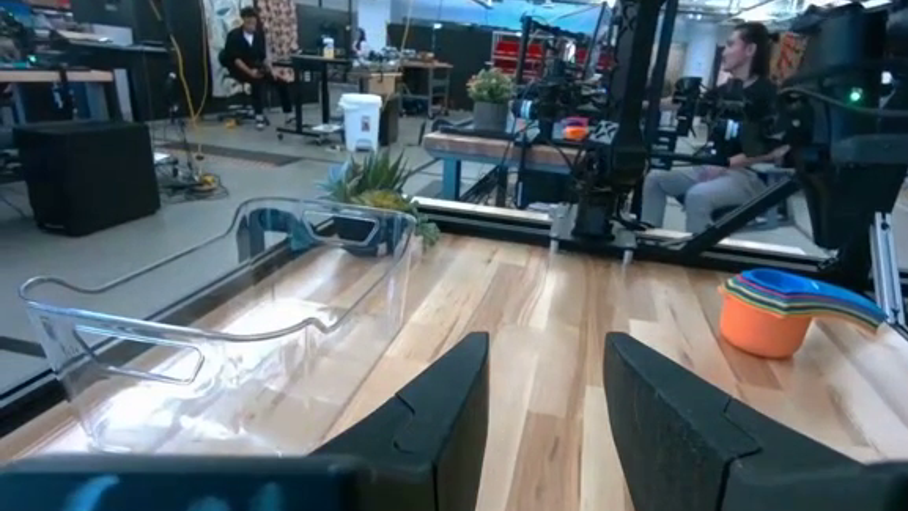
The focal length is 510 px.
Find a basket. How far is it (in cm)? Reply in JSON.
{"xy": [268, 279], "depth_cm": 57.4}
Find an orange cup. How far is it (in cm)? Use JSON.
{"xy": [764, 334], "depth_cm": 50.1}
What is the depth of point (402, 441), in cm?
6.1
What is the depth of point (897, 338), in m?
0.578
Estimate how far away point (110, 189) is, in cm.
279.5
